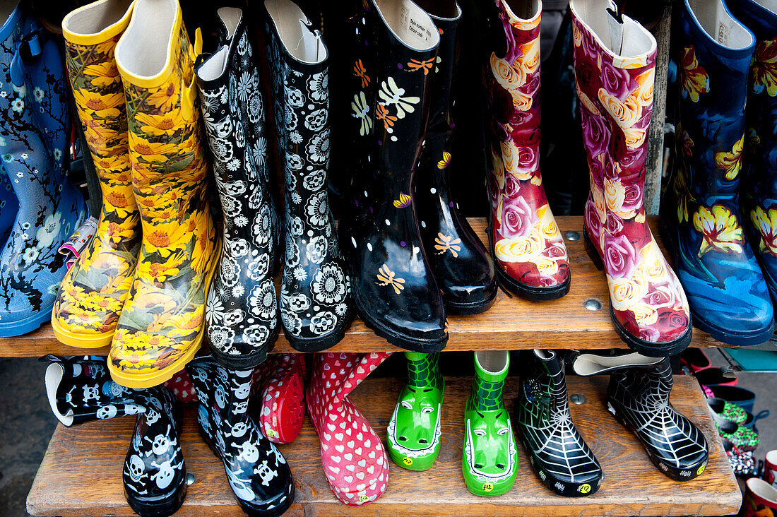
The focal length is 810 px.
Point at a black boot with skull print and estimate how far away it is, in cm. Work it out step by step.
Pixel: (239, 200)
Edges: (229, 7), (245, 368)
Size in the image = √((245 - 229)² + (368 - 7)²) = 361 px
Physical size ≈ 36.1 cm
Distance = focal length · physical size / size in the image = 810 · 36.1 / 361 = 81.0 cm
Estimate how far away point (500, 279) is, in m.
0.884
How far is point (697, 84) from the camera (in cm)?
79.8
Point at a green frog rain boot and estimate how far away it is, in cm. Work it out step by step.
Pixel: (489, 430)
Edges: (489, 352), (489, 495)
Size in the image = 495 - 352 = 143 px
Physical size ≈ 16.9 cm
Distance = focal length · physical size / size in the image = 810 · 16.9 / 143 = 95.7 cm
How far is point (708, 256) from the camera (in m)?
0.855
